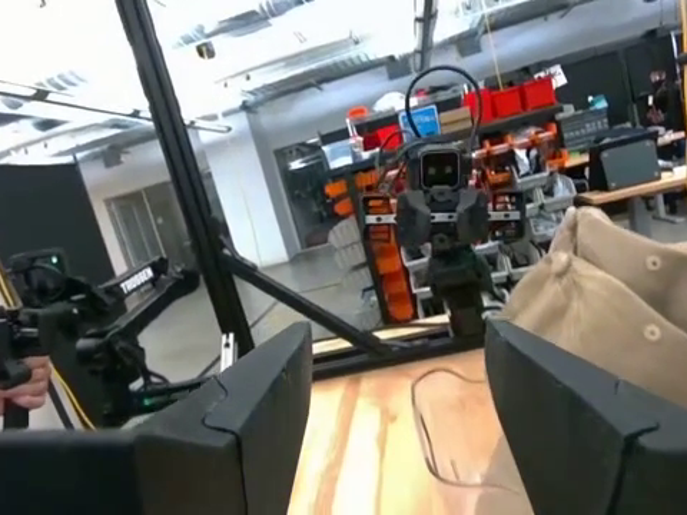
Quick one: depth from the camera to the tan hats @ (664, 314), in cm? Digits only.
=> 25.4
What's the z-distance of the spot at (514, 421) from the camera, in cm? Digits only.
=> 8.8
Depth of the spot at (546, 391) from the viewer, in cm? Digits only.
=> 7.6
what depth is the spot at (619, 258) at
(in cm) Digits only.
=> 26.9
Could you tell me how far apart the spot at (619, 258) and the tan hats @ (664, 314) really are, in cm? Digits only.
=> 3.9
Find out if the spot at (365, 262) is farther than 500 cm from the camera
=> no
